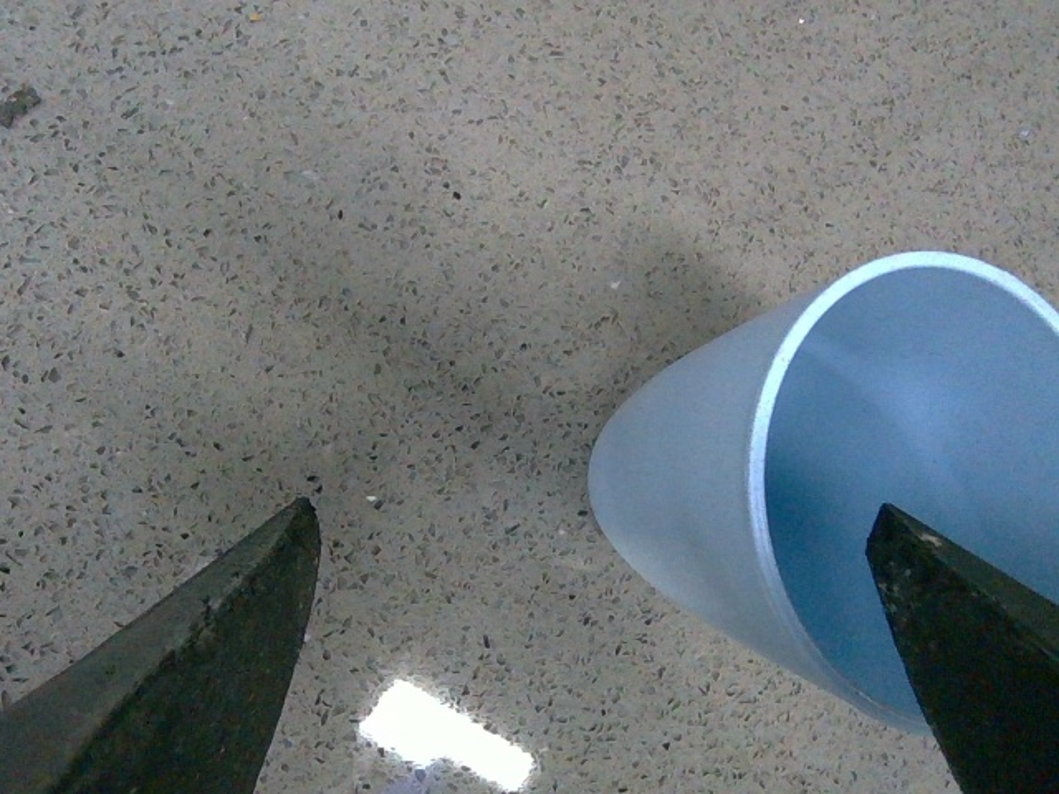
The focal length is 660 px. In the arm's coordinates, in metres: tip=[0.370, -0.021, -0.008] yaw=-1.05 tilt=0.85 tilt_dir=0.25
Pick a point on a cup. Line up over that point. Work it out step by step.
Cup: pixel (695, 480)
Where the gripper would land: (459, 569)
Offset right in the image: about 0.021 m
Offset up in the image: about 0.012 m
Image right, in the arm's axes = (cos(yaw), sin(yaw)) = (cos(-1.05), sin(-1.05)) = (0.498, -0.867)
Image up, in the arm's axes = (-sin(yaw), cos(yaw)) = (0.867, 0.498)
Move = offset right * image right + offset up * image up = 0.021 * (0.498, -0.867) + 0.012 * (0.867, 0.498) = (0.021, -0.012) m
Goal = tip + move = (0.370, -0.021) + (0.021, -0.012) = (0.391, -0.033) m
Distance to move = sqrt(0.021^2 + (-0.012)^2) = 0.024 m
Already lined up (within 0.02 m)? 0.024 >= 0.02, so no
